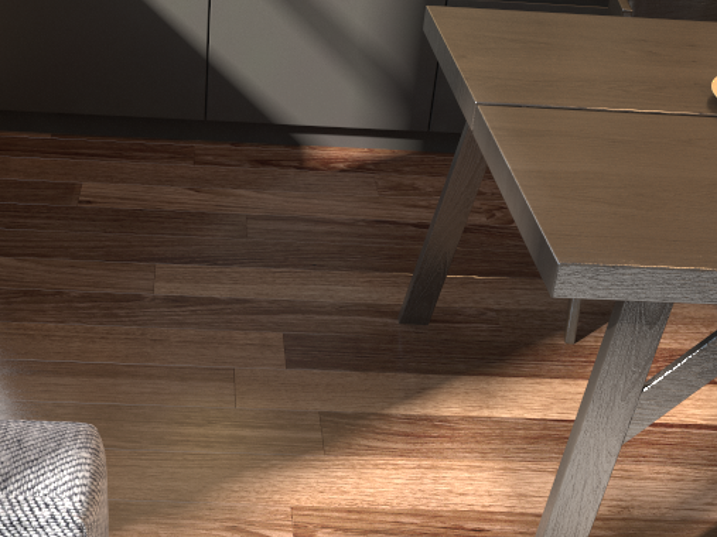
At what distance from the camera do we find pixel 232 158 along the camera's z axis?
3.49m

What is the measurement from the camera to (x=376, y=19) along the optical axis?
11.3ft

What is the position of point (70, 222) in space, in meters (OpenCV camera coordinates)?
(-0.70, -0.11, 3.03)

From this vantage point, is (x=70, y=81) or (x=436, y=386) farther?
(x=70, y=81)

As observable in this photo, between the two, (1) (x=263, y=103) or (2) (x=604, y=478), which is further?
(1) (x=263, y=103)

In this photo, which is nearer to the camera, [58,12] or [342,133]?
[58,12]

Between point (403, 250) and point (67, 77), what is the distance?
108cm

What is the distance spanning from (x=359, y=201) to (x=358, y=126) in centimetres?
35

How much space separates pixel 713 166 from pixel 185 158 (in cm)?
191

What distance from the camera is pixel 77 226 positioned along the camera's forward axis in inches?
119

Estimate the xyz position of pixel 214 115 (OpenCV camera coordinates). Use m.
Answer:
(-0.40, -0.42, 3.52)

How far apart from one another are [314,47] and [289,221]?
1.88 feet

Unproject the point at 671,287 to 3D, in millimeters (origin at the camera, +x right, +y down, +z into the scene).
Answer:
(368, 25, 1513)

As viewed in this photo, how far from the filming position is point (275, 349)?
258cm

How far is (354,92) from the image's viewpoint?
3.54 metres

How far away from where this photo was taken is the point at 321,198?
10.8 feet

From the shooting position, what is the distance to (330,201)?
3292 mm

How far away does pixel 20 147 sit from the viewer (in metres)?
3.42

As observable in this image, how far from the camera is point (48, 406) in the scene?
2309 mm

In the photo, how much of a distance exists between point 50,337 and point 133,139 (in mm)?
1134

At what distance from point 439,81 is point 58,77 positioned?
3.41 ft

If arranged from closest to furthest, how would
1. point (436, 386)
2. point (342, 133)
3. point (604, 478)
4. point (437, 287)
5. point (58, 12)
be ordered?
point (604, 478) < point (436, 386) < point (437, 287) < point (58, 12) < point (342, 133)

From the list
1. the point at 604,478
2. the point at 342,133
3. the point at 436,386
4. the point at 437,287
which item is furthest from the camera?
the point at 342,133
